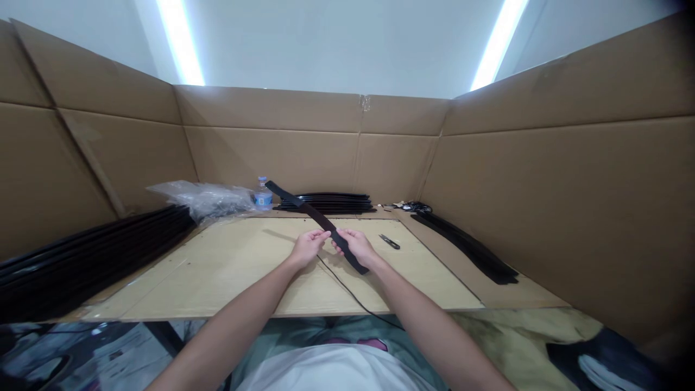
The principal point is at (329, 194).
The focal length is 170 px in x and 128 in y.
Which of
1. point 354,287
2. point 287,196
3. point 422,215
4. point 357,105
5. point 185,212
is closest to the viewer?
point 354,287

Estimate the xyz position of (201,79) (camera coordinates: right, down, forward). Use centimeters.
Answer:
(-60.2, -71.8, 80.5)

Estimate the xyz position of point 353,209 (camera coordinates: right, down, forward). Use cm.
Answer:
(11.2, 8.7, 79.0)

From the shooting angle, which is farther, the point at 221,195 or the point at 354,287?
the point at 221,195

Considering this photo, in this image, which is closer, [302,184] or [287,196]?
[287,196]

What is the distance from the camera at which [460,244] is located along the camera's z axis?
538 mm

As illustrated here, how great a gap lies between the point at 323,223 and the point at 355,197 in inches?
16.01

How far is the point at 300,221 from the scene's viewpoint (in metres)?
0.68

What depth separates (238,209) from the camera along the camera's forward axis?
27.25 inches

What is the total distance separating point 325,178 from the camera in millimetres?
822

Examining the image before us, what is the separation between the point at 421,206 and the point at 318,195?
1.682 ft

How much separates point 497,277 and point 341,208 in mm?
543

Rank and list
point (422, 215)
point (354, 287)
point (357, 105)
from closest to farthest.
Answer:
point (354, 287) → point (357, 105) → point (422, 215)

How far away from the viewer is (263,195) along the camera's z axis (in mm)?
760

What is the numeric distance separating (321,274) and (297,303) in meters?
0.09

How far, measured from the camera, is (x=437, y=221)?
0.70 m

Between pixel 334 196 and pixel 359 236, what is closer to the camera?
pixel 359 236

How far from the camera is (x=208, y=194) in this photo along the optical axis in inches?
23.04

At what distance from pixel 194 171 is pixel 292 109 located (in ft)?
1.84

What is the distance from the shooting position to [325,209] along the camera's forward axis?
78.5 cm

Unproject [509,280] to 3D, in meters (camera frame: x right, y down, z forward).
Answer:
(0.425, 0.266, 0.403)

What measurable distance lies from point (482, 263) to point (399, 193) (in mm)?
498

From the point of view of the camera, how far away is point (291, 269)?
1.165ft
